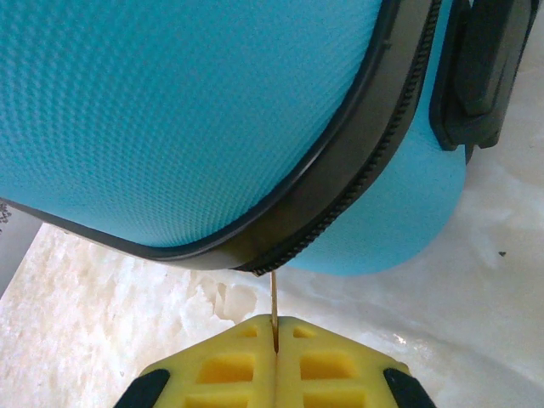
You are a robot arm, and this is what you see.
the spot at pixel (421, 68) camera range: 0.071 metres.
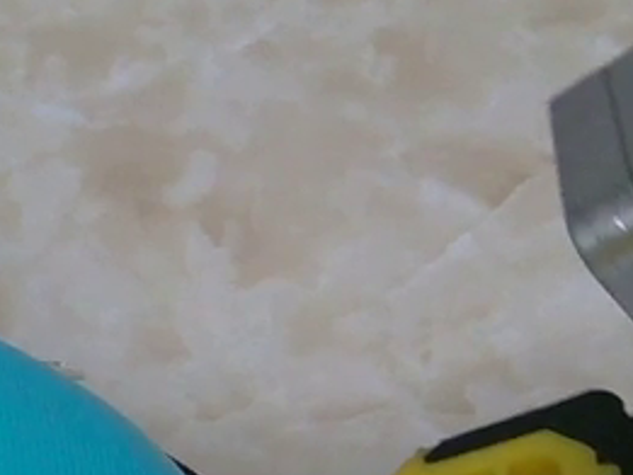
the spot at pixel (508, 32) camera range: 0.376 metres.
